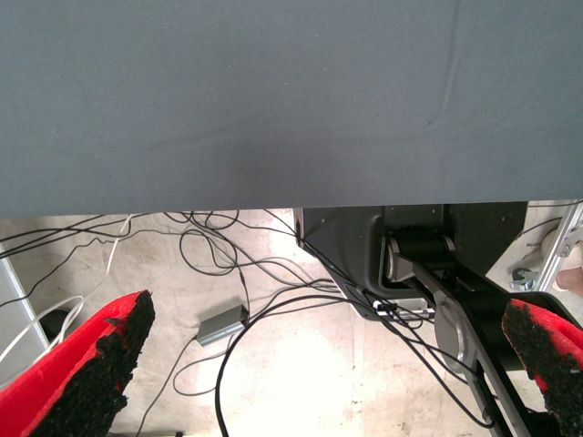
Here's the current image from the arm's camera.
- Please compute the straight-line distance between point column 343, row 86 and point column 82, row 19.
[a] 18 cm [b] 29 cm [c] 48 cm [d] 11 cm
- a
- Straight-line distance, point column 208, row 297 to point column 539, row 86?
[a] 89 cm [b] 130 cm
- b
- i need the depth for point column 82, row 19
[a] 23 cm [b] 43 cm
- a
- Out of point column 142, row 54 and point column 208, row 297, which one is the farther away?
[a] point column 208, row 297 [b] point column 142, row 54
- a
